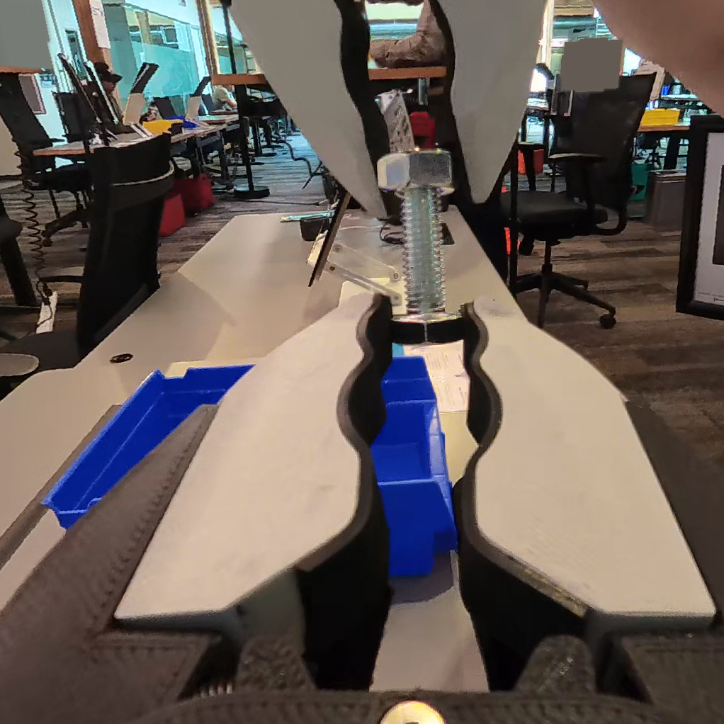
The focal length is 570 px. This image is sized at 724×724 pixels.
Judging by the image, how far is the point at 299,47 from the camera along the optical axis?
0.123m

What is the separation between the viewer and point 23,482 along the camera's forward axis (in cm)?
64.3

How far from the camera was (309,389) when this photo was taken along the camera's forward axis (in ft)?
0.326

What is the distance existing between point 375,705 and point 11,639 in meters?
0.041

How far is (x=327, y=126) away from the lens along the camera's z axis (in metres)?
0.128

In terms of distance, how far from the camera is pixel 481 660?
393mm

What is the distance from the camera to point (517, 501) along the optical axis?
0.247 ft

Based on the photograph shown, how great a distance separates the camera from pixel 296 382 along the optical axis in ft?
0.331

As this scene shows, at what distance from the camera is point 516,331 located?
109 mm

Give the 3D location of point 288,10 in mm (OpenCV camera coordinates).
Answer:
(-15, -75, 121)

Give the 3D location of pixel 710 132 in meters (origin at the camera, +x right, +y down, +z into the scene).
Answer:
(0.502, -0.330, 0.746)

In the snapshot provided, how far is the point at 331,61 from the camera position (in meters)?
0.121

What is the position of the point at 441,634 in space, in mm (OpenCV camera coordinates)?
(61, 196, 417)
